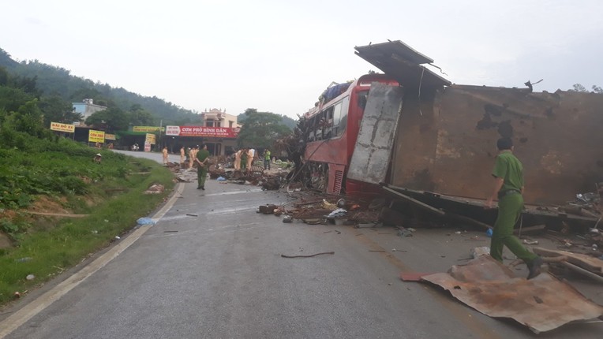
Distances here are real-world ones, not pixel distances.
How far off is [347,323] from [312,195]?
1005 centimetres

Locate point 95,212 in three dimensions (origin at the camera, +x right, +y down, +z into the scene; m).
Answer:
(-4.69, 0.98, 10.30)

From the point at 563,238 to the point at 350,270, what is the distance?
4.27 m

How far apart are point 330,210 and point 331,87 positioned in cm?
588

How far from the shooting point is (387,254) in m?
6.78

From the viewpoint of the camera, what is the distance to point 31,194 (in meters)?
9.68

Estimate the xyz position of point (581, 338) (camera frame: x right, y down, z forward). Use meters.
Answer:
(2.26, 1.37, 3.65)

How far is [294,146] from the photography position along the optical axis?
20.6 m

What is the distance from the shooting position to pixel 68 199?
35.4 ft

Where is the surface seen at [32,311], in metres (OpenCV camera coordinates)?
(-2.65, 1.40, 4.46)

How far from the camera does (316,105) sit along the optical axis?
1752 cm

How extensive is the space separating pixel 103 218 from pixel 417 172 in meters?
6.63

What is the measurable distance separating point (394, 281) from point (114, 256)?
4.19 m

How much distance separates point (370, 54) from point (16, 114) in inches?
910

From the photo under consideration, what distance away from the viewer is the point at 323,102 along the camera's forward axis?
16.1 metres

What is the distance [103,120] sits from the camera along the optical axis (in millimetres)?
73500

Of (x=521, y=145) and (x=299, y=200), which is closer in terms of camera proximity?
(x=521, y=145)

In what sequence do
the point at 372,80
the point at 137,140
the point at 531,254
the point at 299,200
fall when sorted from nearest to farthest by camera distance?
the point at 531,254 < the point at 372,80 < the point at 299,200 < the point at 137,140

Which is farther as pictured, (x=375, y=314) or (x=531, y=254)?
(x=531, y=254)

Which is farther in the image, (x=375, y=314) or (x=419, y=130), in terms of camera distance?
(x=419, y=130)

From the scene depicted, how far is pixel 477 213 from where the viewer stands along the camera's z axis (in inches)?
336

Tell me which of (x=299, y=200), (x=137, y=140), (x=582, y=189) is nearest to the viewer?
(x=582, y=189)

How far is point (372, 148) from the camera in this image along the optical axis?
974 cm
